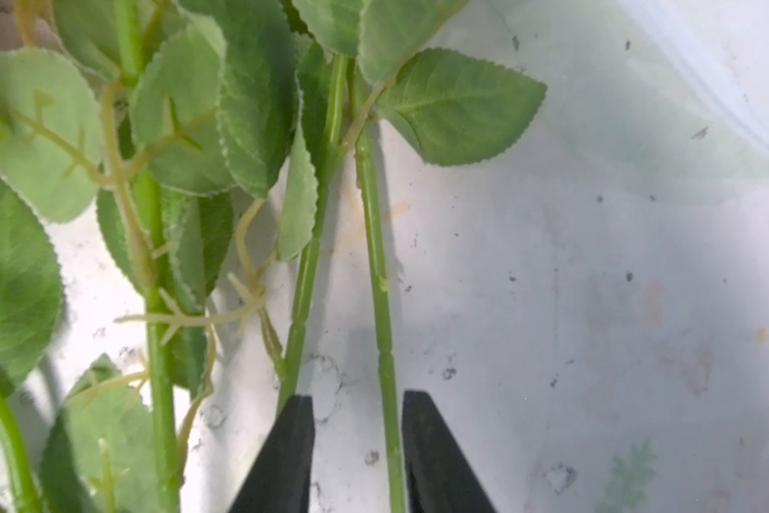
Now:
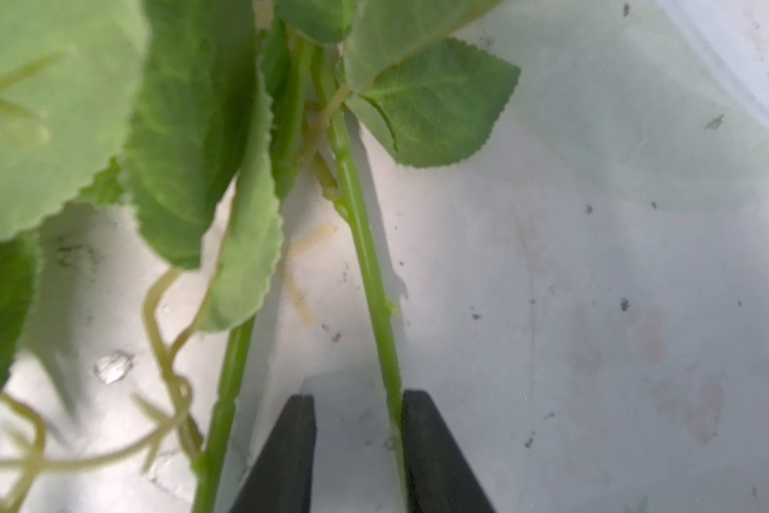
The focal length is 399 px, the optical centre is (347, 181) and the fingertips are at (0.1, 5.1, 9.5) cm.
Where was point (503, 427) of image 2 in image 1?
[533, 369]
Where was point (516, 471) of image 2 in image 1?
[543, 406]
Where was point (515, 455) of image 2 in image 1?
[542, 392]
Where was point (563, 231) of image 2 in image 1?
[579, 215]
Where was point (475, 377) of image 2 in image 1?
[512, 326]
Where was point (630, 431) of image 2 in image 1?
[635, 380]
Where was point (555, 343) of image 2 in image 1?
[574, 304]
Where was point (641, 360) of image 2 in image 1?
[643, 322]
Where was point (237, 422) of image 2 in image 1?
[306, 343]
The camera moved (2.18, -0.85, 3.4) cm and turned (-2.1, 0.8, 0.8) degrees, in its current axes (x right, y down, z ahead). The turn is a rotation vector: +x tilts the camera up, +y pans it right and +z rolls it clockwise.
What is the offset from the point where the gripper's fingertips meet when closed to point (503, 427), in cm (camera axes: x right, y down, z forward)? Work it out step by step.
Match in image 1: (533, 369)
Lens distortion: small
Corrected for the turn = (533, 369) rotated by (2.1, -0.8, -0.8) degrees = (526, 348)
Parallax in y = 348 - 427 = -79 px
Pixels from centre = 348 - 181 = 167 px
Depth = (focal length × move down - pixels from centre × move ahead) / parallax = (399 × (-0.85) - 167 × 3.4) / (-79) = (-339.15 - 567.8) / (-79) = -906.95 / (-79) = 11.5 cm
Right of the camera ≈ 4.5 cm
Down from the camera ≈ 6.6 cm
From the fingertips = (right, down, depth) - fingertips = (4.5, 6.6, 11.5) - (0.1, 5.1, 9.5) = (4.4, 1.5, 2.0) cm
If I closed now, would that point be between the fingertips? no
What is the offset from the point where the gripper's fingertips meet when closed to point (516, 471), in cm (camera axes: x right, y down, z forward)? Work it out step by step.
Match in image 1: (543, 406)
Lens distortion: small
Corrected for the turn = (543, 406) rotated by (2.1, -0.8, -0.8) degrees = (535, 383)
Parallax in y = 383 - 471 = -88 px
Pixels from centre = 383 - 181 = 202 px
Depth = (focal length × move down - pixels from centre × move ahead) / parallax = (399 × (-0.85) - 202 × 3.4) / (-88) = (-339.15 - 686.8) / (-88) = -1025.95 / (-88) = 11.7 cm
Right of the camera ≈ 5.0 cm
Down from the camera ≈ 7.9 cm
From the fingertips = (right, down, depth) - fingertips = (5.0, 7.9, 11.7) - (0.1, 5.1, 9.5) = (4.9, 2.8, 2.2) cm
If I closed now, would that point be between the fingertips? no
